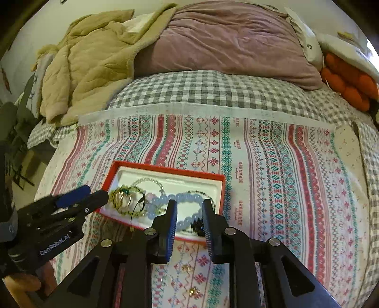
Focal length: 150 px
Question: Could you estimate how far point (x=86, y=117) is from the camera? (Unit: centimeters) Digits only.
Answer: 35.0

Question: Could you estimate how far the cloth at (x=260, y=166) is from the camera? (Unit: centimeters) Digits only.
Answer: 24.4

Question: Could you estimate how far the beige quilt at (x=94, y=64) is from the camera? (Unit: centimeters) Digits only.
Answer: 43.4

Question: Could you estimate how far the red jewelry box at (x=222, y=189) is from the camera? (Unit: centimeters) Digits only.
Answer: 19.1

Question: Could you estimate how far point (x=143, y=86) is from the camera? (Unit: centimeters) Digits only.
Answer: 39.9

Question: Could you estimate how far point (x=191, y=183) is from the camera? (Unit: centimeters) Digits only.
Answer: 20.9

